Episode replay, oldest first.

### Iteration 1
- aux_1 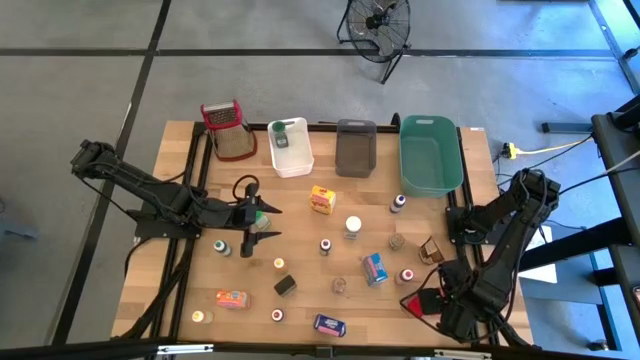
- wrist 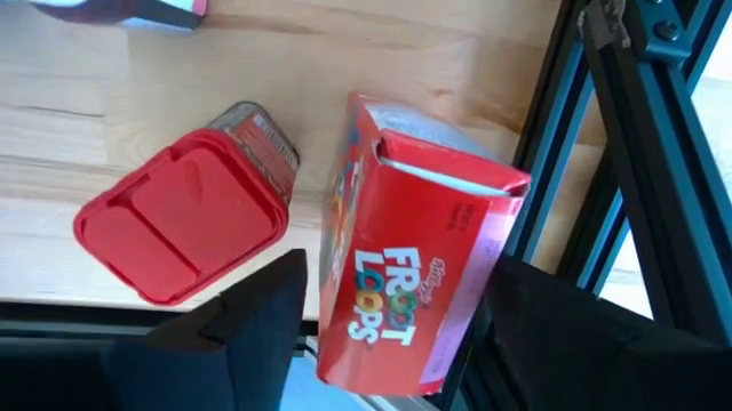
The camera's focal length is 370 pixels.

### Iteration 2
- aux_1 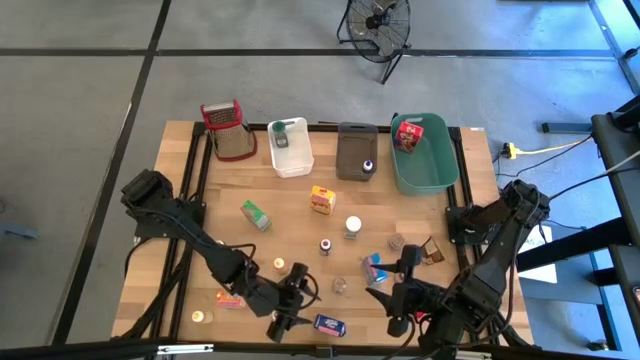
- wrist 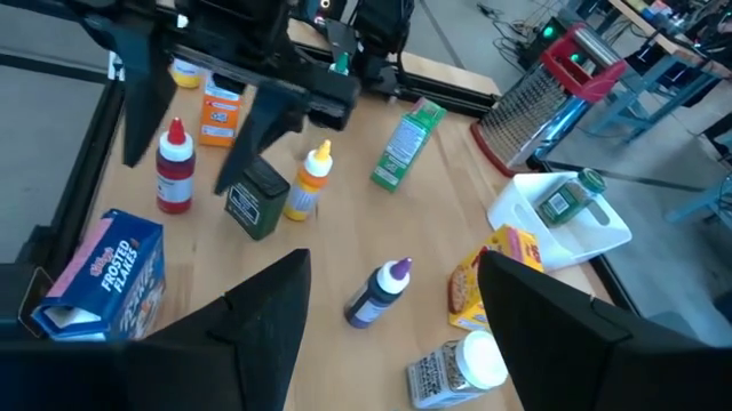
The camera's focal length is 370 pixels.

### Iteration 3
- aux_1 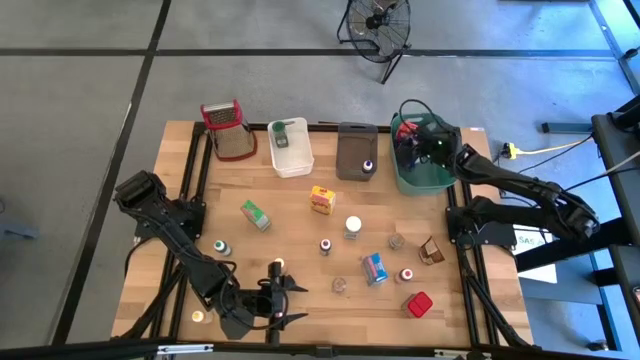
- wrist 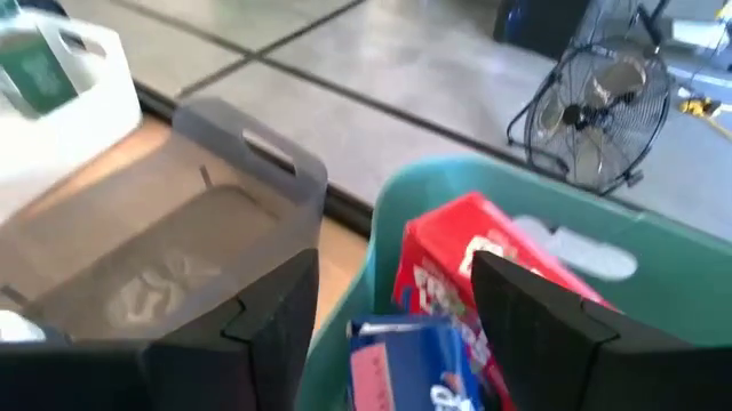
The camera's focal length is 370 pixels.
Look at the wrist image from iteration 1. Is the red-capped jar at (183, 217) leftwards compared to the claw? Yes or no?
Yes
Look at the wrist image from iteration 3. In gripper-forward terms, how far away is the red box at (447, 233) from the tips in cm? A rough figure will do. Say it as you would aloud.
Four centimetres
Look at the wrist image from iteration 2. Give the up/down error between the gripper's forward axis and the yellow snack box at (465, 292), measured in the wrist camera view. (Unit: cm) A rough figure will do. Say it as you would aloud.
Nineteen centimetres down
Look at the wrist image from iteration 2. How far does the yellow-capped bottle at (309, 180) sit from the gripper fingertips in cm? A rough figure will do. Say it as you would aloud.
Thirty centimetres
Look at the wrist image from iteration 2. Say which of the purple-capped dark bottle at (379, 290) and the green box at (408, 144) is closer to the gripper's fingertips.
The purple-capped dark bottle
